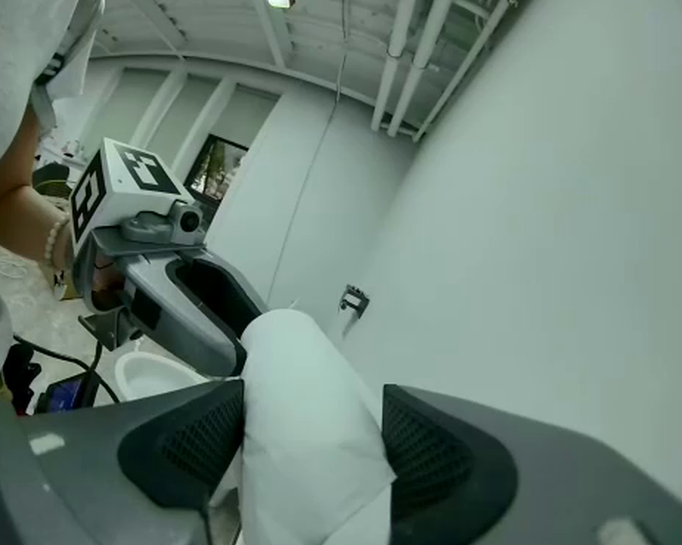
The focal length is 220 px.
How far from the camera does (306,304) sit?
205.1 centimetres

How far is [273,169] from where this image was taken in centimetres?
203.7

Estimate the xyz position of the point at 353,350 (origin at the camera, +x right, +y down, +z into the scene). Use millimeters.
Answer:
(47, 275, 765)

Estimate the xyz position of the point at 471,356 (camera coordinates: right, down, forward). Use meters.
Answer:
(0.162, 0.102, 0.250)

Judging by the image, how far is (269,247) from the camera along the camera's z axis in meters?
2.035

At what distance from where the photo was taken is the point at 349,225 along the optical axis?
2078 millimetres

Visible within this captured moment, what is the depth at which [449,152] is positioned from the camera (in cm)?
84.8

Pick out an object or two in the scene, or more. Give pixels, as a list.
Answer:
- roll [294,436]

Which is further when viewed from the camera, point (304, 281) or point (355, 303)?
point (304, 281)

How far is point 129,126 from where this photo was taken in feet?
6.526

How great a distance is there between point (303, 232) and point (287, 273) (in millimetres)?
417

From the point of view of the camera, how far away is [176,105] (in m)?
2.051

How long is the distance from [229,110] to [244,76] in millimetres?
448

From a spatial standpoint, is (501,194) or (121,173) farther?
(501,194)

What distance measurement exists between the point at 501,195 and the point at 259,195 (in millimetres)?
2079

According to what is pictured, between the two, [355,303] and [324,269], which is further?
[324,269]

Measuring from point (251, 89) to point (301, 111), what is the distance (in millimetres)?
853

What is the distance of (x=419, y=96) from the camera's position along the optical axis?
159.8 cm
